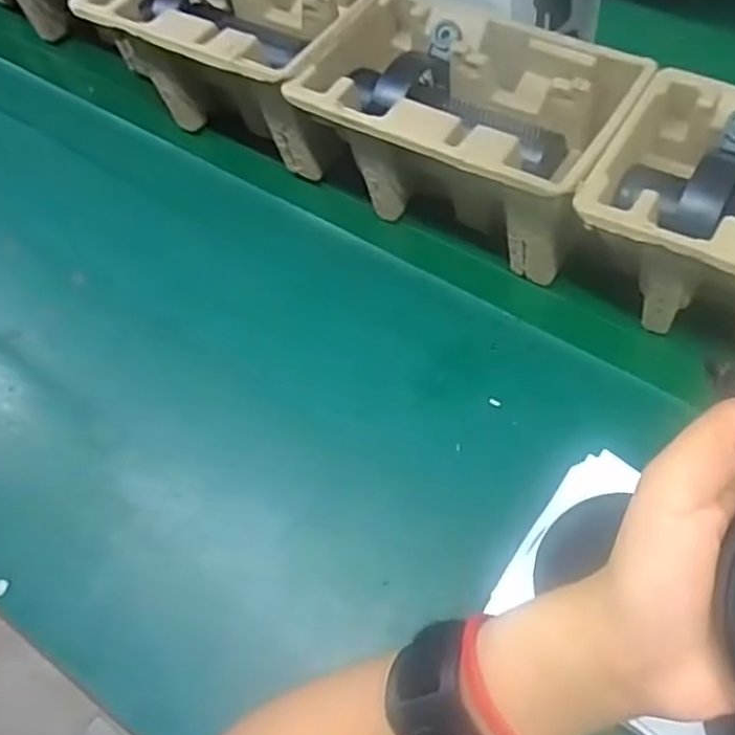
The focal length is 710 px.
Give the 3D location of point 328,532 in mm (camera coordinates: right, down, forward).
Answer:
(-23, 101, 438)

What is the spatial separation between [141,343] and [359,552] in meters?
0.22

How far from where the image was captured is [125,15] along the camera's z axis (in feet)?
2.00

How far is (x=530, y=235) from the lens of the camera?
496 millimetres

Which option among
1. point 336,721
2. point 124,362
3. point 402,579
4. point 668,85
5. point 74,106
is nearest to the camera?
point 336,721

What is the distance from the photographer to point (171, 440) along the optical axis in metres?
0.49

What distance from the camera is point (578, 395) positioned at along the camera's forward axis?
460 millimetres

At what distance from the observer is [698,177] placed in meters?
0.42

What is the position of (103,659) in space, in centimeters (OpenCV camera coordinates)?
(-15.1, 17.0, 42.9)

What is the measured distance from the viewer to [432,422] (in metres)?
0.47

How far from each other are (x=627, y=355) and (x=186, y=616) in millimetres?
326

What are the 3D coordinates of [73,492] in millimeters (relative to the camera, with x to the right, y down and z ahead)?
(-188, 83, 491)

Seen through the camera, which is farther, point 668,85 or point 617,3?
point 617,3

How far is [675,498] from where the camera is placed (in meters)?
0.20

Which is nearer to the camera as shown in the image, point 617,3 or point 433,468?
point 433,468

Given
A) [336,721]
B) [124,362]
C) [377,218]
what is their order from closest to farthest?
[336,721] < [124,362] < [377,218]

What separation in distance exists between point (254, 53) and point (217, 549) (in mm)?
366

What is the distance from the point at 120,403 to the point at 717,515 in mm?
407

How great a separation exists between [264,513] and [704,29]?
698 mm

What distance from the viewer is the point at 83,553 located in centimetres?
46.5

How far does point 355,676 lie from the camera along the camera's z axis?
1.022 feet

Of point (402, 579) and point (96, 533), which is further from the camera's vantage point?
point (96, 533)

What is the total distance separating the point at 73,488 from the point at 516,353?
1.008 feet
